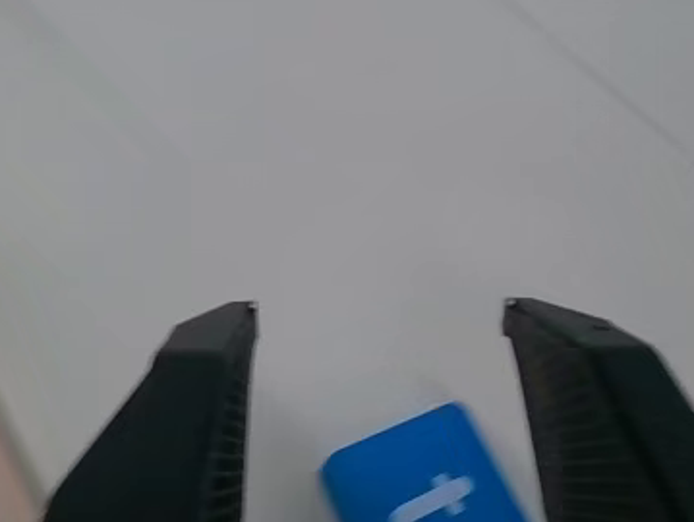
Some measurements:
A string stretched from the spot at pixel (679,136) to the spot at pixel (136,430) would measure 0.193 metres.
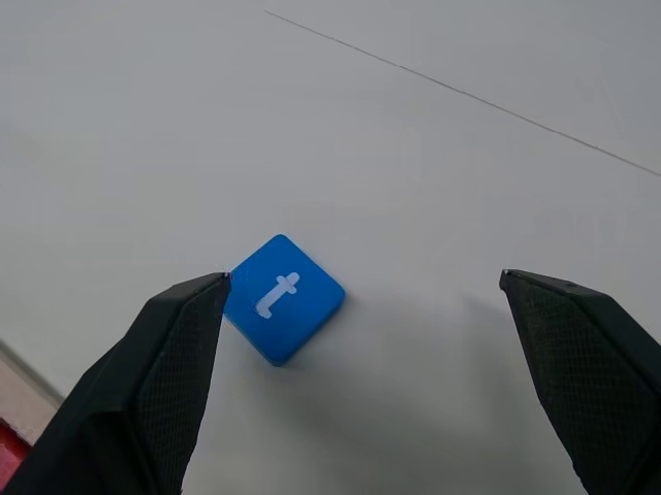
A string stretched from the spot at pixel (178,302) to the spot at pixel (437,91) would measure 0.168 metres.
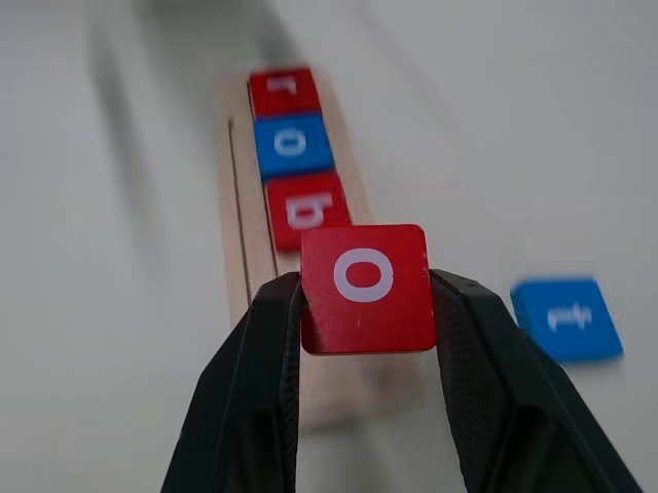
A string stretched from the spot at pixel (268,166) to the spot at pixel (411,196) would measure 0.067 metres.
